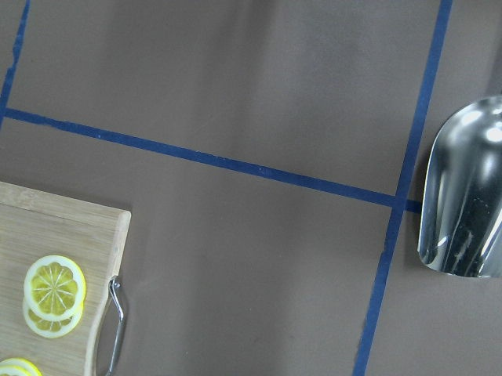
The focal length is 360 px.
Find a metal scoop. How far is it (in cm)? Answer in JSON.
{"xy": [460, 229], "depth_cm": 29.0}
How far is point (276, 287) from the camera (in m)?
0.327
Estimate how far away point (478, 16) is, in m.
0.316
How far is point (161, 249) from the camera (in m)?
0.342
